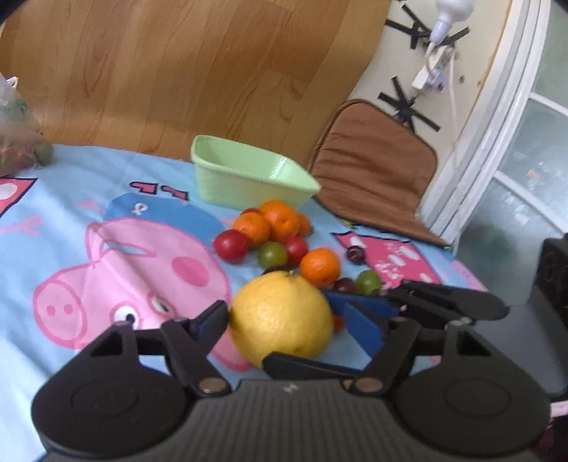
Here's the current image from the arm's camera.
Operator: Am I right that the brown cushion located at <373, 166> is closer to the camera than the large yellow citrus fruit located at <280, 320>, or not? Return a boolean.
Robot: False
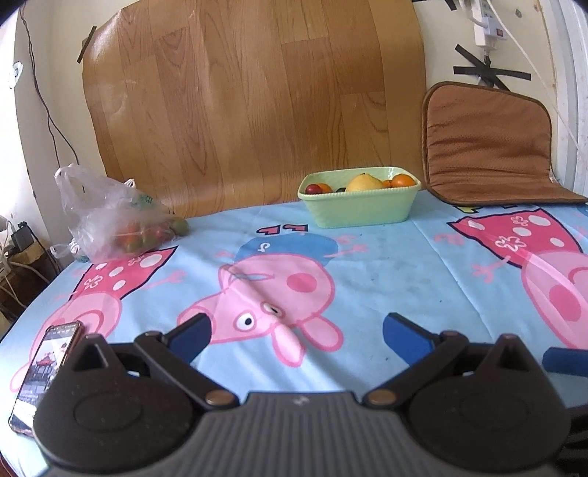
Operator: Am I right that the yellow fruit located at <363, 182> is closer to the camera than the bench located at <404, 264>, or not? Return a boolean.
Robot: False
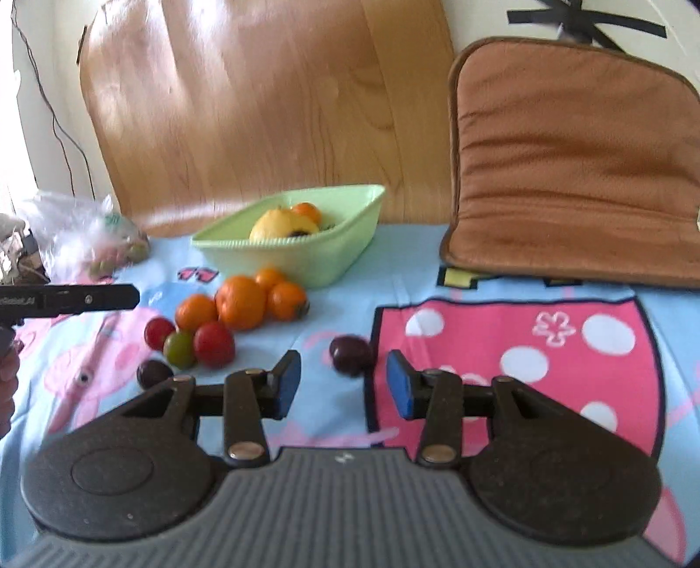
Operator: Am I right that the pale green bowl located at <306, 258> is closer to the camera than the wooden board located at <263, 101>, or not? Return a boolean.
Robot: True
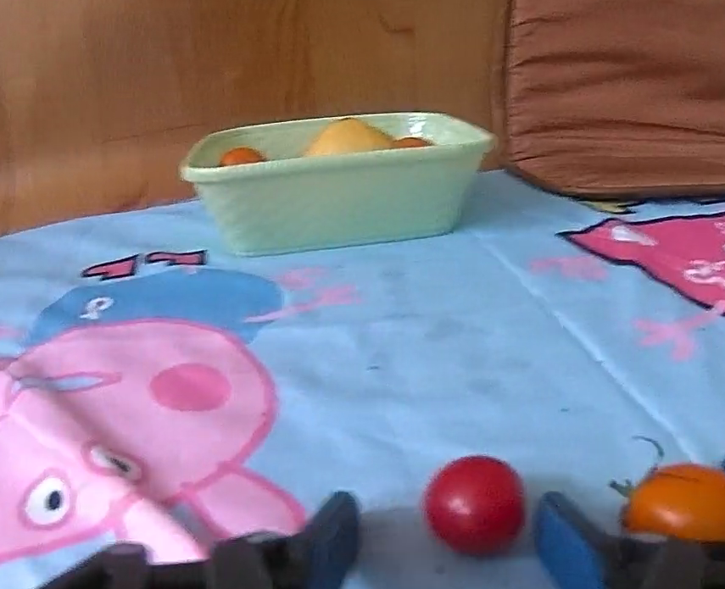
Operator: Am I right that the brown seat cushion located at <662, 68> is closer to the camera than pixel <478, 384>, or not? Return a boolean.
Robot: False
